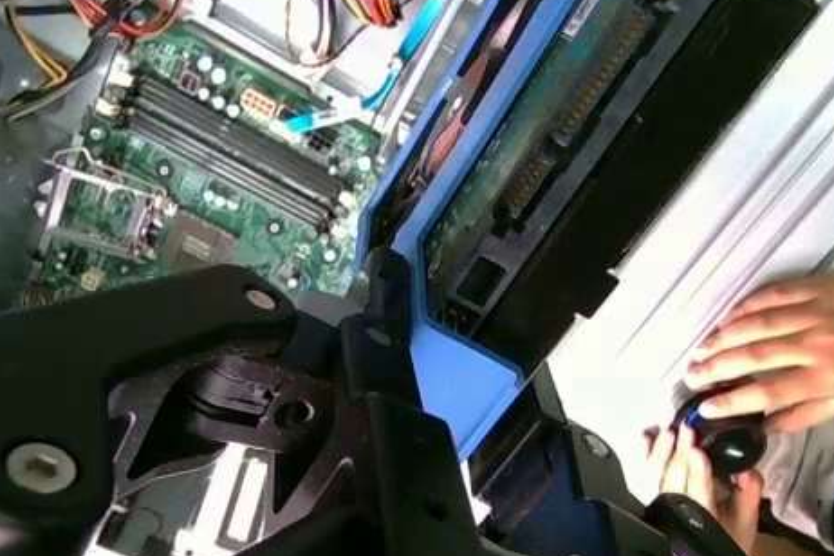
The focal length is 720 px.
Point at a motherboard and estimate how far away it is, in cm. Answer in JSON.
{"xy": [185, 174], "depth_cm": 43.4}
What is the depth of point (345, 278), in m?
0.469
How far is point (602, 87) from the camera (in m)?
0.119
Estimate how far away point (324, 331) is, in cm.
12.0
